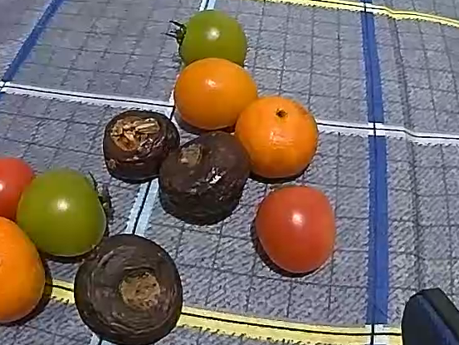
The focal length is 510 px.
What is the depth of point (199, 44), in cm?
25.7
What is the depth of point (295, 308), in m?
0.19
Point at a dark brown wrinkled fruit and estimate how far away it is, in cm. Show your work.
Position in the image: (129, 283)
Edges: (75, 290), (182, 290)
Apparent span = 182 - 75 = 107 px
Actual span ≈ 3.9 cm
Depth = focal length × actual span / apparent span = 510 × 3.9 / 107 = 18.6 cm
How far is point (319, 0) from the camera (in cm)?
32.5
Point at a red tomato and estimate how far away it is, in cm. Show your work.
Position in the image: (295, 219)
Edges: (295, 185), (295, 273)
Apparent span = 273 - 185 = 88 px
Actual span ≈ 3.4 cm
Depth = focal length × actual span / apparent span = 510 × 3.4 / 88 = 19.7 cm
